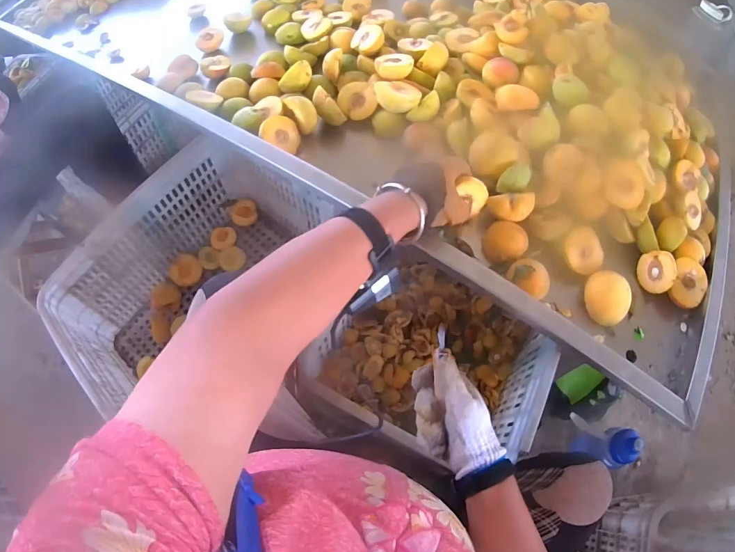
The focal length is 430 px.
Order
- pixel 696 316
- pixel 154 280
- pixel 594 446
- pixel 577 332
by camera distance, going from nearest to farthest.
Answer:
pixel 577 332 → pixel 696 316 → pixel 594 446 → pixel 154 280

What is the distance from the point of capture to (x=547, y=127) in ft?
1.79

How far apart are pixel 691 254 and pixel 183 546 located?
67.5cm

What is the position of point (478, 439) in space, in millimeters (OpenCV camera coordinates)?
(118, 171, 416)

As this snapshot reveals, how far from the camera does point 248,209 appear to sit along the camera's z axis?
97.6cm

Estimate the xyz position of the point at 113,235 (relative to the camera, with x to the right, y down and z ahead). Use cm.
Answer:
(-49.0, -8.1, 71.8)

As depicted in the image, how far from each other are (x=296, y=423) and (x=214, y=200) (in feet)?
1.98

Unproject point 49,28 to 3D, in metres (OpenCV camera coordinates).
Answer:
(-0.915, -0.726, 0.812)

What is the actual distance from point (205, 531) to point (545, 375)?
0.55 m

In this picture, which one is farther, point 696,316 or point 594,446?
point 594,446

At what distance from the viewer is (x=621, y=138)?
505mm

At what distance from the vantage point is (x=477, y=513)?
0.40m

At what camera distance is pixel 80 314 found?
717mm

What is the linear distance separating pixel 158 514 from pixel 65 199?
1.25 m

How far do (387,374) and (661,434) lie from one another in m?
0.71

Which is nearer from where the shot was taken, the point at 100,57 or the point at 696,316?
the point at 696,316

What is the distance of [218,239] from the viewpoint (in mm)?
938

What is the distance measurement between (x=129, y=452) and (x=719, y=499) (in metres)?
1.04

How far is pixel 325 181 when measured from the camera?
527mm

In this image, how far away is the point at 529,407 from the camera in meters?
0.58

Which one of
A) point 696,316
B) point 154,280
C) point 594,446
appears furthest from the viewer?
point 154,280

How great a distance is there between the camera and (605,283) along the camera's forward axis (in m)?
0.47

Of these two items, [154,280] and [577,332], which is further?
[154,280]
